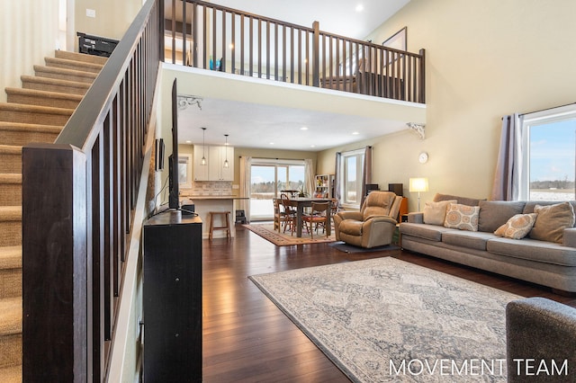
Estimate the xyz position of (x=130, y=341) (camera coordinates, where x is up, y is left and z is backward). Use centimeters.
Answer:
(-70, 73, -125)

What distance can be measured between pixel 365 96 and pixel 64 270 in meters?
5.21

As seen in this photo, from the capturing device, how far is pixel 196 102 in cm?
402

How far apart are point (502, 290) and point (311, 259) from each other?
7.81 ft

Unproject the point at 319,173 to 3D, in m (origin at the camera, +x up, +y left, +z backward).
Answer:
(0.67, -1.17, -9.82)

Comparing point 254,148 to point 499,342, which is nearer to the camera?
point 499,342

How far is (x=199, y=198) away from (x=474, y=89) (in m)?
5.67

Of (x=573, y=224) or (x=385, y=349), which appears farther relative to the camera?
(x=573, y=224)

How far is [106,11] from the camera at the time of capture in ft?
14.2

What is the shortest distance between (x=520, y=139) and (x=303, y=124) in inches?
141

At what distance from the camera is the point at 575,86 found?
349 cm

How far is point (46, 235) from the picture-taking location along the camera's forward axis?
1.47 feet

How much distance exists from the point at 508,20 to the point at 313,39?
120 inches

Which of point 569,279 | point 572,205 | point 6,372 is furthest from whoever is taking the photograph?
point 572,205

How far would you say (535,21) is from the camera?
12.7 ft

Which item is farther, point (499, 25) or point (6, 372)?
point (499, 25)

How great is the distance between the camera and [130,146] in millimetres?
1283

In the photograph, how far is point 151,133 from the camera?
2.15 metres

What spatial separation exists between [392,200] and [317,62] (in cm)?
306

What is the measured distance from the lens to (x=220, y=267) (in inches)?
150

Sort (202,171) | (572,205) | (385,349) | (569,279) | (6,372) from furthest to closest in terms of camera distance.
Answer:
(202,171), (572,205), (569,279), (385,349), (6,372)

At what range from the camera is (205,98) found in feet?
12.9

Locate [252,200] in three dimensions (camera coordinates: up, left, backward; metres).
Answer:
(-0.30, 1.23, -9.29)
